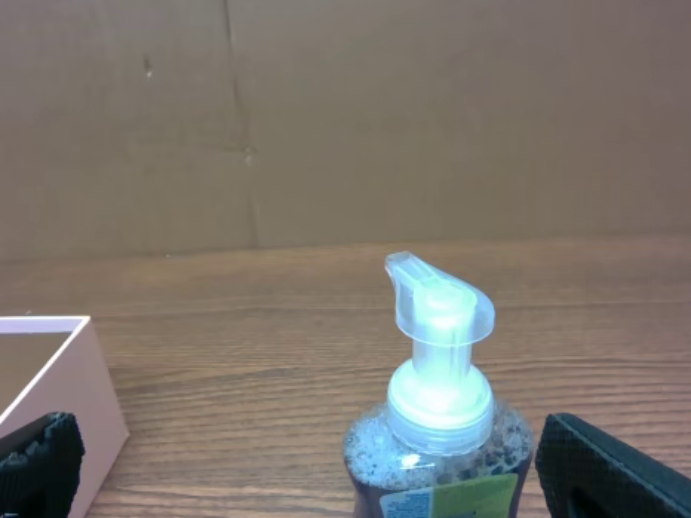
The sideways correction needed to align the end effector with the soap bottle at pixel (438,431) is 52 mm right.
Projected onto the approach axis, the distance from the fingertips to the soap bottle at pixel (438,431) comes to 71 mm.
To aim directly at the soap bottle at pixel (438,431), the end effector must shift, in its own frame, down.
